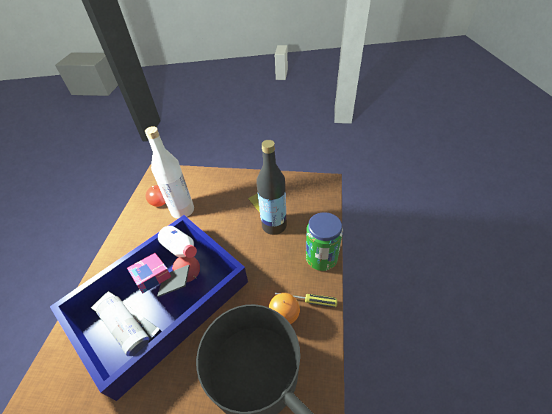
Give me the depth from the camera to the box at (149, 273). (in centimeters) Around 76.0cm
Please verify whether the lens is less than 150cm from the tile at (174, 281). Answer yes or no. Yes
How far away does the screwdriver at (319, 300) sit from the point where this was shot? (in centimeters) Around 77.2cm
